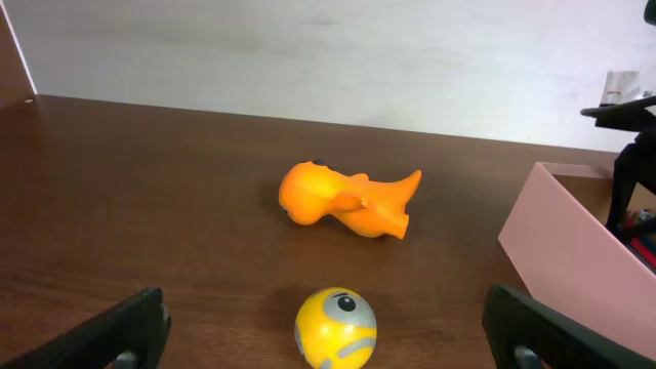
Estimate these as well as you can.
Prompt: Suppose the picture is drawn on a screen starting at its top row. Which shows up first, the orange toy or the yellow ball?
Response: The orange toy.

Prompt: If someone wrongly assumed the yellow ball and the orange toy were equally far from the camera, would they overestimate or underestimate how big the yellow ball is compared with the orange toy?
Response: Overestimate.

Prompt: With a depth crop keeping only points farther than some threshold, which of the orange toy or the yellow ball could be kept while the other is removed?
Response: The orange toy.

